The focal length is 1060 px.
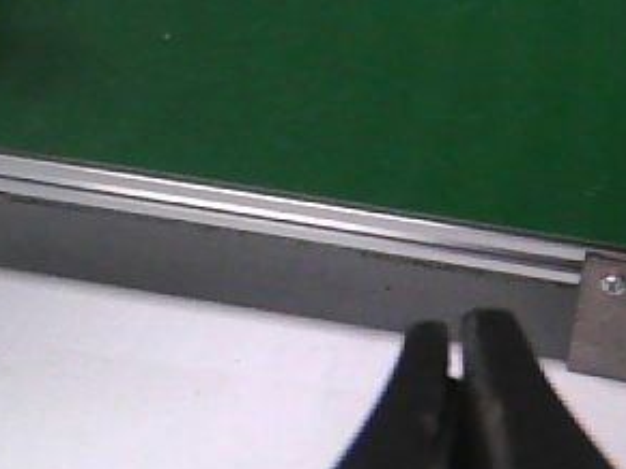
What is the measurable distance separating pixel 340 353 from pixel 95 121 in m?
0.11

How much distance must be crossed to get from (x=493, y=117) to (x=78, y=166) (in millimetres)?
121

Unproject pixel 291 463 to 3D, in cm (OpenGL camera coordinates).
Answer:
(-0.6, -6.9, -33.6)

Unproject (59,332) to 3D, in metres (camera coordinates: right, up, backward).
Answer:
(-0.082, -0.031, -0.368)

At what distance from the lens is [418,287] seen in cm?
33.0

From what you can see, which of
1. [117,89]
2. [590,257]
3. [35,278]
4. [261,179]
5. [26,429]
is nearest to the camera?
[590,257]

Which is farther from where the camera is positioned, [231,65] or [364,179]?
[231,65]

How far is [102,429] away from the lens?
349mm

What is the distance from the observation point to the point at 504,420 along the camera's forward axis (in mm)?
90

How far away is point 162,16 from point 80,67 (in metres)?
0.03

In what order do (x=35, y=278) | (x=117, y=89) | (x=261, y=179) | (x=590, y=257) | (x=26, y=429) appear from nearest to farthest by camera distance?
(x=590, y=257)
(x=261, y=179)
(x=117, y=89)
(x=26, y=429)
(x=35, y=278)

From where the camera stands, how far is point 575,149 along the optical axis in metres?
0.30

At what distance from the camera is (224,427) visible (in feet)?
1.13

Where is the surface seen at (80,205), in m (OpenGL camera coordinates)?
(-0.068, 0.009, -0.325)

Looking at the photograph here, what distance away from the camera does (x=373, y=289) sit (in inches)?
13.77

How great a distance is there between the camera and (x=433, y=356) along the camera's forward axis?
0.10 meters

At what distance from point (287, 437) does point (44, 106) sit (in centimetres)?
12.5

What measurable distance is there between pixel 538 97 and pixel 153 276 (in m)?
0.14

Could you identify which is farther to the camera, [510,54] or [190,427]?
[190,427]

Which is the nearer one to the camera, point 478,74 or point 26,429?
point 478,74

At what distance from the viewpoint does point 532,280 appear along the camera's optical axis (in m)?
0.30

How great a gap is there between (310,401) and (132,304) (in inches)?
2.78

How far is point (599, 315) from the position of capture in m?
0.30
